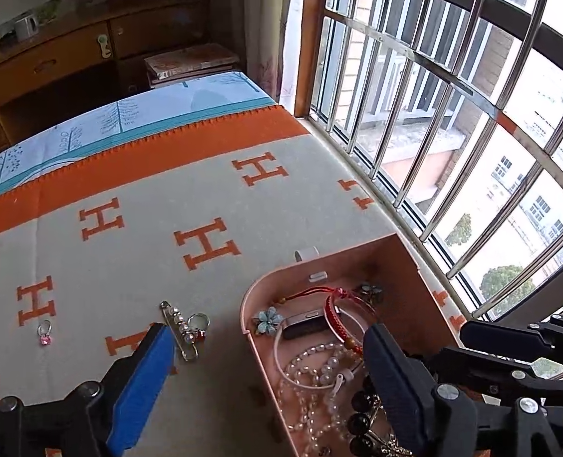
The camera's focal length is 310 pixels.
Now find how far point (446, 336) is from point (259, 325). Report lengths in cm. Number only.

13.3

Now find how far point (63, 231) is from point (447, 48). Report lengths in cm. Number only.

71.3

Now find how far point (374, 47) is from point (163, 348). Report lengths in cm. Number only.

79.0

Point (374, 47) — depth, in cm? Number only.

64.7

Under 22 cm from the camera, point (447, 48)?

no

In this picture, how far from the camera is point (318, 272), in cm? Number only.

22.0

